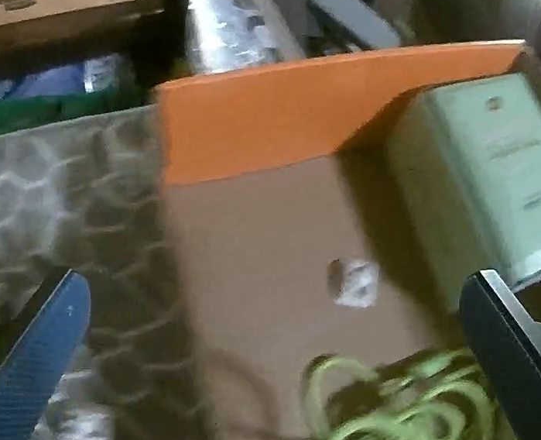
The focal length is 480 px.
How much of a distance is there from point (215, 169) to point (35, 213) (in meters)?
0.117

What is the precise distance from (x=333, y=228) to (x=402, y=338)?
0.270ft

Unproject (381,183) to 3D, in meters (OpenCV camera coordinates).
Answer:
(0.075, -0.024, 0.317)

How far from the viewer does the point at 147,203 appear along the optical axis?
0.287 meters

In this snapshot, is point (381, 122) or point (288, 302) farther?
point (381, 122)

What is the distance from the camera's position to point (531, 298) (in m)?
0.303

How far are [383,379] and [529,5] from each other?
0.461 metres

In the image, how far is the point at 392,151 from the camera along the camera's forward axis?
1.006ft

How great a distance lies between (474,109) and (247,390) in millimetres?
204

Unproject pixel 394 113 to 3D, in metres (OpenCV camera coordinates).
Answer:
(0.080, -0.067, 0.297)

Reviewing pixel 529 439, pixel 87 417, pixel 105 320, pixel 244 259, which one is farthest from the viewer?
pixel 244 259

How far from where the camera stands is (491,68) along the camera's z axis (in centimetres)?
27.8

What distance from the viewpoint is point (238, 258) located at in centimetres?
28.2

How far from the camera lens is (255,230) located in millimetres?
291

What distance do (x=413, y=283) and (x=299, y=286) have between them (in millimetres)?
75

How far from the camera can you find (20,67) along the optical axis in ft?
1.869

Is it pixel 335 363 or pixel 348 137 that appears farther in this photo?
pixel 348 137

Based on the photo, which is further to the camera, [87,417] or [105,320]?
[105,320]

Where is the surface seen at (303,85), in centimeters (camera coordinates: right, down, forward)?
(1.7, -6.9, 24.0)

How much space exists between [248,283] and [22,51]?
483 mm

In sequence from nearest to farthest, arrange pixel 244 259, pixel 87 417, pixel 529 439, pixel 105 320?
pixel 529 439, pixel 87 417, pixel 105 320, pixel 244 259

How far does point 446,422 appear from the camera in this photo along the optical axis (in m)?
0.254

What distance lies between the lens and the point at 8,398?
0.075m
